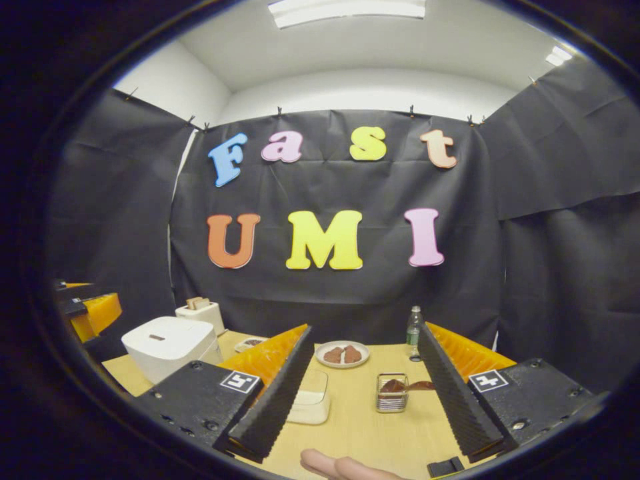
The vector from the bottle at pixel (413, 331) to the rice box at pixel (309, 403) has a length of 47.3 cm.
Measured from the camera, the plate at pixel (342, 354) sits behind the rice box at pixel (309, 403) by 31.1 cm.
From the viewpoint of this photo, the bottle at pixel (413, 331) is 66.1 cm away.
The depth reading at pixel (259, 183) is 111.9 cm.
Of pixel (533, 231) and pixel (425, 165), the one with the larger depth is pixel (425, 165).
